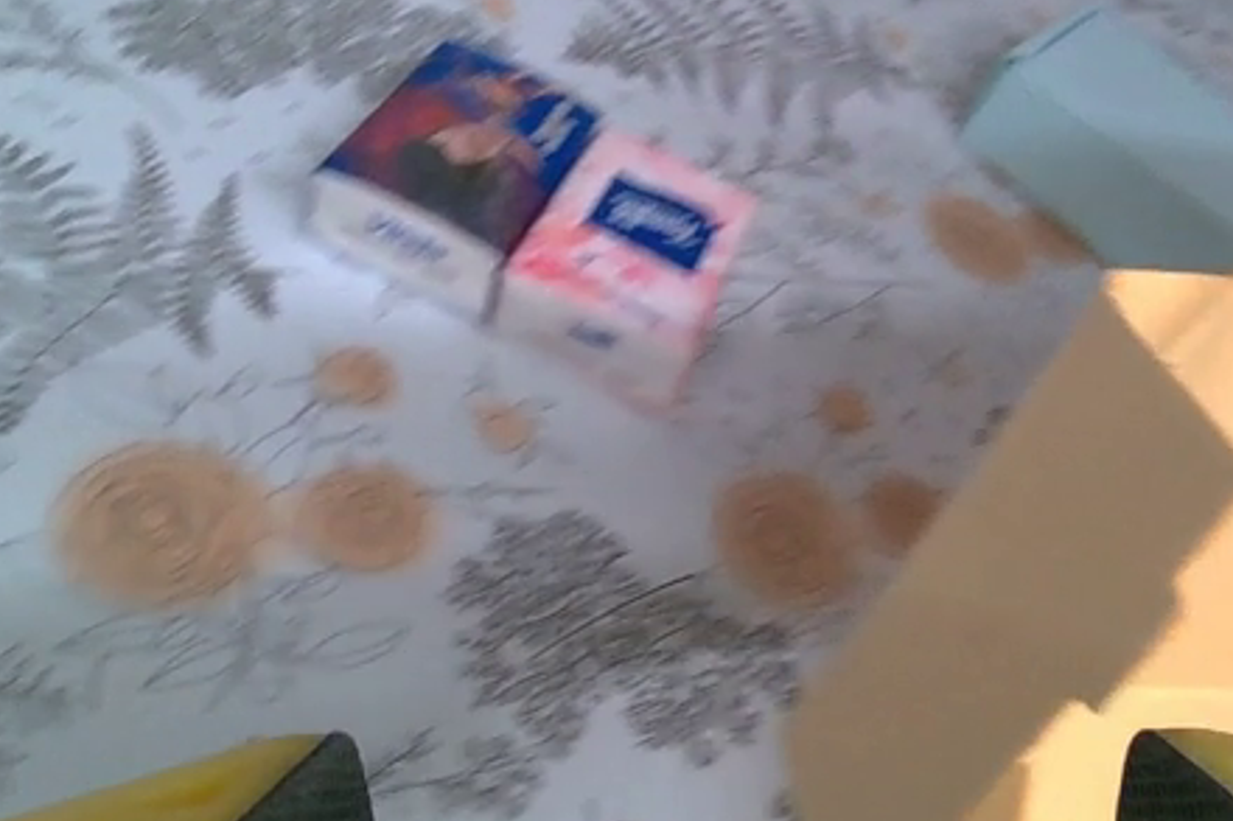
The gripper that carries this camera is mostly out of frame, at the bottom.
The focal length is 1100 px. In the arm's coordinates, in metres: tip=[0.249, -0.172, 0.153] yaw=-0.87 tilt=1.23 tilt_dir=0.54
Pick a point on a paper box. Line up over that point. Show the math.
Paper box: pixel (1029, 578)
Going straight down, the gripper lands: below the image
Offset right in the image ≈ 0.057 m
Offset up in the image ≈ 0.049 m
Image right, in the arm's axes = (cos(yaw), sin(yaw)) = (cos(-0.87), sin(-0.87)) = (0.645, -0.764)
Image up, in the arm's axes = (-sin(yaw), cos(yaw)) = (0.764, 0.645)
Move = offset right * image right + offset up * image up = 0.057 * (0.645, -0.764) + 0.049 * (0.764, 0.645) = (0.074, -0.012) m
Target = tip + move = (0.249, -0.172) + (0.074, -0.012) = (0.323, -0.184) m
Distance to move = sqrt(0.074^2 + (-0.012)^2) = 0.075 m
Lined up before moving (within 0.02 m)? 0.075 >= 0.02, so no
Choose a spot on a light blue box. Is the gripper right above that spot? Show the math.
Light blue box: pixel (1161, 144)
Going straight down, the gripper lands: below the image
Offset right in the image ≈ 0.216 m
Offset up in the image ≈ 0.316 m
Image right, in the arm's axes = (cos(yaw), sin(yaw)) = (cos(-0.87), sin(-0.87)) = (0.645, -0.764)
Image up, in the arm's axes = (-sin(yaw), cos(yaw)) = (0.764, 0.645)
Move = offset right * image right + offset up * image up = 0.216 * (0.645, -0.764) + 0.316 * (0.764, 0.645) = (0.381, 0.039) m
Target = tip + move = (0.249, -0.172) + (0.381, 0.039) = (0.630, -0.133) m
Distance to move = sqrt(0.381^2 + 0.039^2) = 0.383 m
Lined up (within 0.02 m)? 0.383 >= 0.02, so no
